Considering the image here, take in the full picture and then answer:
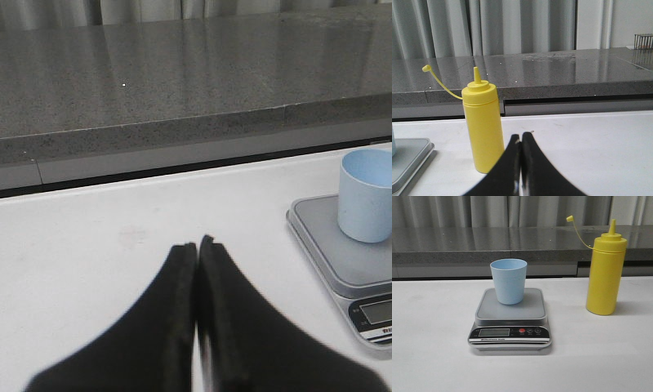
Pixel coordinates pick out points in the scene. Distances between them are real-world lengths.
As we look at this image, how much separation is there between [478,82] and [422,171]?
227 mm

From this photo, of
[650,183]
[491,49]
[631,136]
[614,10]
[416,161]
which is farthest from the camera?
[491,49]

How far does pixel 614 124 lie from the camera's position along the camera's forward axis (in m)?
0.53

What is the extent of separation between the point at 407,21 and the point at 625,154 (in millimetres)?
1256

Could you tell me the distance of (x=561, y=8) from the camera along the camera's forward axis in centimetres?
110.2

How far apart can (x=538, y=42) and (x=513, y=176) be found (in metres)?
1.17

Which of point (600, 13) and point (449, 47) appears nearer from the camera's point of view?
point (600, 13)

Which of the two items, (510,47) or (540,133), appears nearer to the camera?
(540,133)

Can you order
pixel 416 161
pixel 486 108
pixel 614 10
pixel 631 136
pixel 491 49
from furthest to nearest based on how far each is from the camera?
pixel 491 49
pixel 614 10
pixel 631 136
pixel 416 161
pixel 486 108

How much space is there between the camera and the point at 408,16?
1151 millimetres

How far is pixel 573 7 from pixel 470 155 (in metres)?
0.94

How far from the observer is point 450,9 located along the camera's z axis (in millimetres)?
1110

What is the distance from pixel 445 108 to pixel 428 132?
93mm

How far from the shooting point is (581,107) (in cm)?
60.1

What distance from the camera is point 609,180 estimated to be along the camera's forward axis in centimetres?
35.1

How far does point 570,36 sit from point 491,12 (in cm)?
46.2

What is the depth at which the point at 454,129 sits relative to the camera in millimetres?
562

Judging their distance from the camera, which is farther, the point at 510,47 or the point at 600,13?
the point at 510,47

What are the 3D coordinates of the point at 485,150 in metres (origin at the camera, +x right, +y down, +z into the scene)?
(-0.061, 0.099, 0.346)

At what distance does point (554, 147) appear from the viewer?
45.3cm

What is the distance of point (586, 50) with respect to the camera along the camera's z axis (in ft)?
3.60

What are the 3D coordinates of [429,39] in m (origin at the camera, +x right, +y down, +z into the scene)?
(-0.533, -0.311, 1.178)

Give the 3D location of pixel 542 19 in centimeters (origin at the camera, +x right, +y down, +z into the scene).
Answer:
(11.5, -41.1, 112.9)
